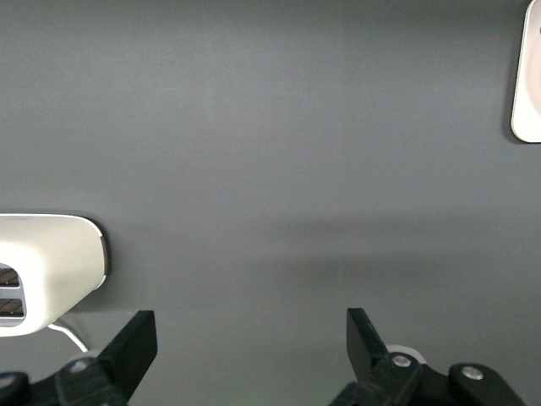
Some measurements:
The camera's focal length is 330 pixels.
**Question:** To center the gripper on the white appliance seen at 46,270, go left or right? Reply in plain English.
**Answer:** The white appliance seen at 46,270? left.

**Question:** How far is the white appliance seen at 46,270 beyond where the jaws currently end, along the gripper axis? Give it in cm. Reply in plain English.
**Answer:** 25.1 cm from the fingertips.

